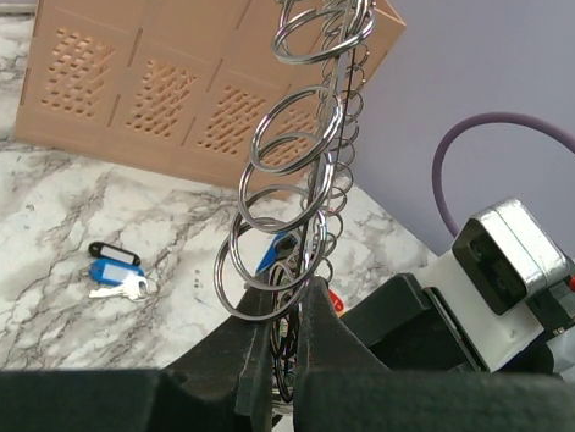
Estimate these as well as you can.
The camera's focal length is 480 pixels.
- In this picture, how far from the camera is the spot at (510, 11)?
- ~62.0cm
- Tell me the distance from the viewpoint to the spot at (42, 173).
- ~49.0cm
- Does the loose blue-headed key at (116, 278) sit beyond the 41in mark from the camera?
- no
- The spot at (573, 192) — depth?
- ~64.9cm
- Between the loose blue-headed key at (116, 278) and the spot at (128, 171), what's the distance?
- ~15.7cm
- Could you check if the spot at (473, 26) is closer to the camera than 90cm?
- yes
